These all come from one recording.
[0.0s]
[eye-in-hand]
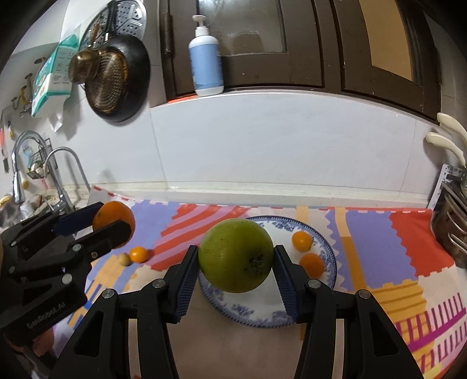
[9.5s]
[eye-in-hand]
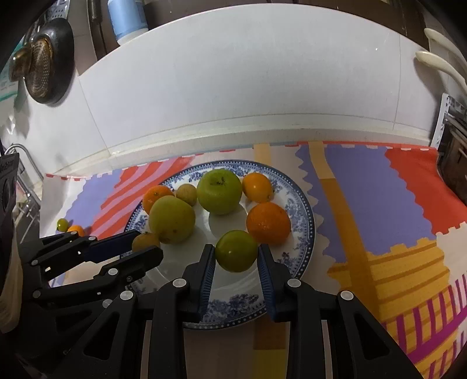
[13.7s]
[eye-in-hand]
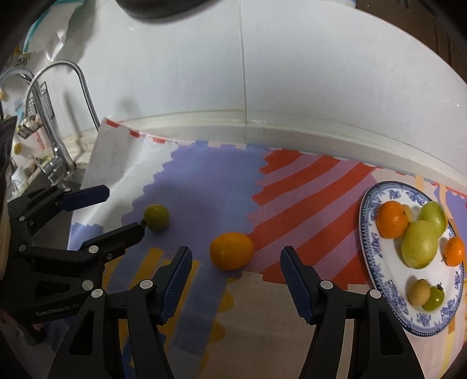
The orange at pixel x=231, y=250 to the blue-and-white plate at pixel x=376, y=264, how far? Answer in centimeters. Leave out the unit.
13.4

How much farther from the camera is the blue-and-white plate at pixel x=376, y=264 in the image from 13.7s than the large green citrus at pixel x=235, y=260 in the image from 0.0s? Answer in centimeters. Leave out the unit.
2.4

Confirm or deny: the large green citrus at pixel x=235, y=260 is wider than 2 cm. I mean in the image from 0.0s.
yes

